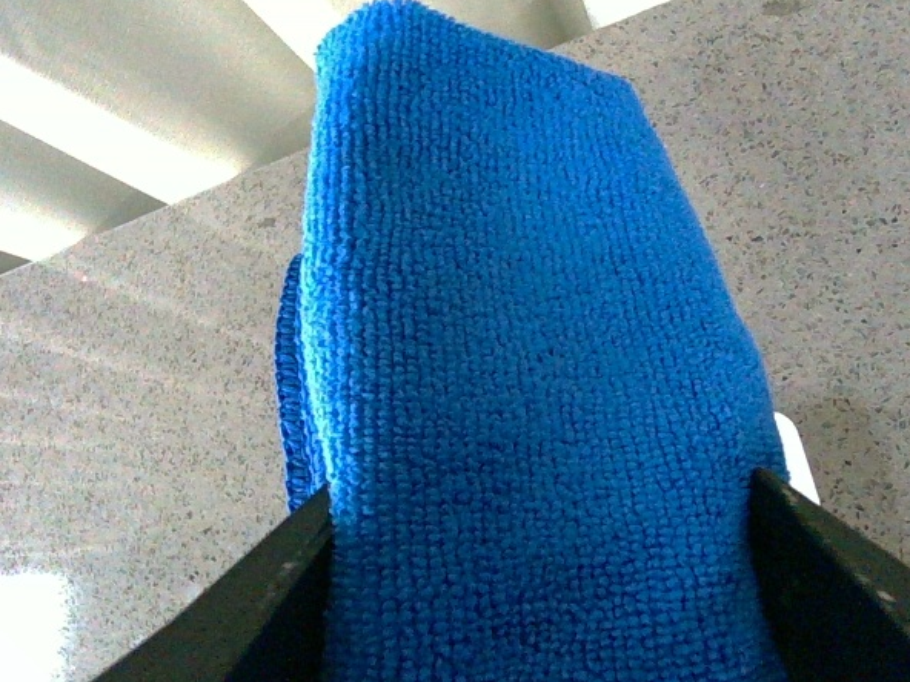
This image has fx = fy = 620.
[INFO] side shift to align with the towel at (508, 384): 0.6 centimetres to the left
